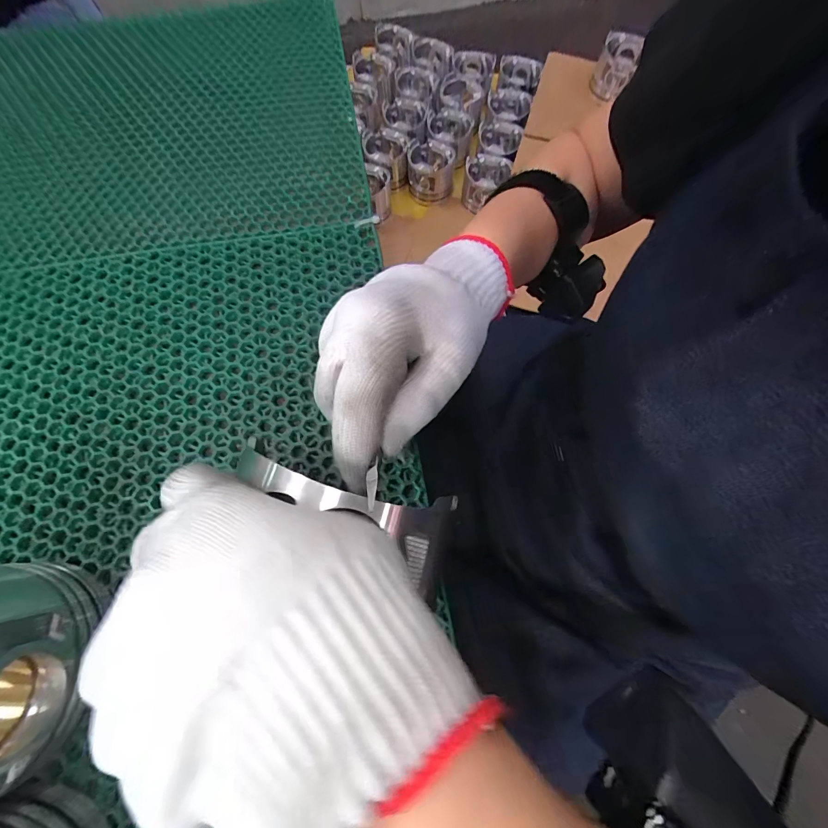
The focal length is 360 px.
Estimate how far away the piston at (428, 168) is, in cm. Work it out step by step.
Endpoints: (430, 139), (430, 203)
True size ≈ 16.2 cm
Size in pixels = 203 - 139 = 64 px
Distance from the camera = focal length * true size / size in pixels = 360 * 16.2 / 64 = 91.1 cm
